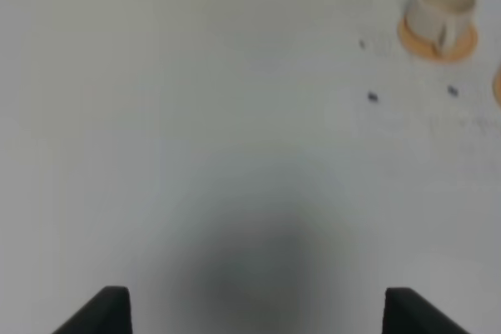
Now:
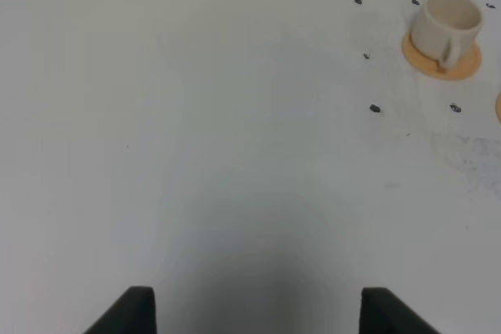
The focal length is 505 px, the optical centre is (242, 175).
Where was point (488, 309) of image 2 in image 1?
[490, 291]
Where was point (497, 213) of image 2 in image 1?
[496, 196]
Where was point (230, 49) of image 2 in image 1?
[227, 46]
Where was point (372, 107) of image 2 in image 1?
[369, 94]
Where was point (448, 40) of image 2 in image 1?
[443, 24]
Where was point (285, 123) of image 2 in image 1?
[286, 118]
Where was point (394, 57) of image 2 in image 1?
[390, 42]
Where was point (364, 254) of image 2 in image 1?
[368, 245]
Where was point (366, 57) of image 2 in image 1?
[361, 44]
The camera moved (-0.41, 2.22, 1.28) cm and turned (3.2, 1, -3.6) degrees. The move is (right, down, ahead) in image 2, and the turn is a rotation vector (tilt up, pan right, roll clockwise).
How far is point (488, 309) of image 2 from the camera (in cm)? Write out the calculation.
Match in image 1: (490, 291)
Lens distortion: small
With the camera's turn undone = (490, 291) rotated by (-3.2, -1, 3.6) degrees = (474, 335)
Shift in y = 335 - 309 = 26 px
Pixels from centre = 335 - 175 = 160 px
Depth = (focal length * move down - pixels from centre * move ahead) / shift = (505 * 2.22 - 160 * 1.28) / 26 = (1121.1 - 204.8) / 26 = 916.3 / 26 = 35.2 cm
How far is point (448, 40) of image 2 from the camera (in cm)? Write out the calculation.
Match in image 1: (443, 24)
Lens distortion: small
With the camera's turn undone = (443, 24) rotated by (-3.2, -1, 3.6) degrees = (438, 67)
Shift in y = 67 - 40 = 27 px
Pixels from centre = 67 - 175 = -108 px
Depth = (focal length * move down - pixels from centre * move ahead) / shift = (505 * 2.22 - (-108) * 1.28) / 27 = (1121.1 - (-138.24)) / 27 = 1259.34 / 27 = 46.6 cm
